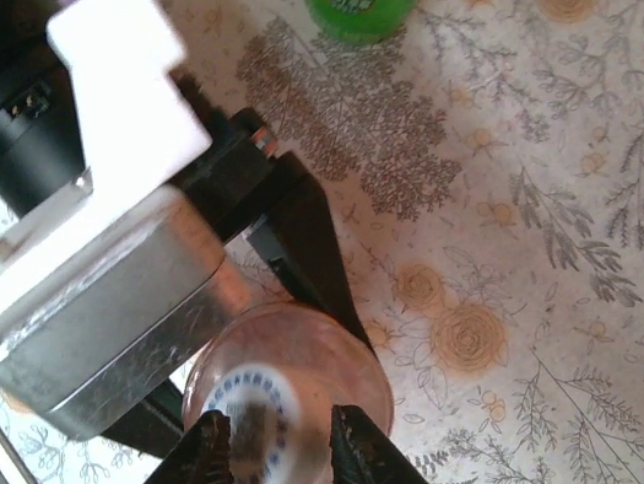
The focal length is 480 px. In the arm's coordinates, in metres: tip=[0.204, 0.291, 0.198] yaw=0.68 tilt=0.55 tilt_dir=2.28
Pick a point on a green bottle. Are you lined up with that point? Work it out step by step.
Green bottle: pixel (358, 7)
Spot straight below the gripper: (281, 431)
Gap right in the image ~ 0.041 m
Gap up in the image ~ 0.183 m
Image right, in the arm's axes = (cos(yaw), sin(yaw)) = (cos(0.68), sin(0.68)) = (0.778, 0.629)
Image up, in the arm's axes = (-sin(yaw), cos(yaw)) = (-0.629, 0.778)
Move = gap right * image right + gap up * image up = 0.041 * (0.778, 0.629) + 0.183 * (-0.629, 0.778) = (-0.083, 0.168) m
Target = tip + move = (0.204, 0.291) + (-0.083, 0.168) = (0.121, 0.459) m
Distance to move = sqrt((-0.083)**2 + 0.168**2) = 0.187 m
Lined up (within 0.02 m)? 0.187 >= 0.02, so no
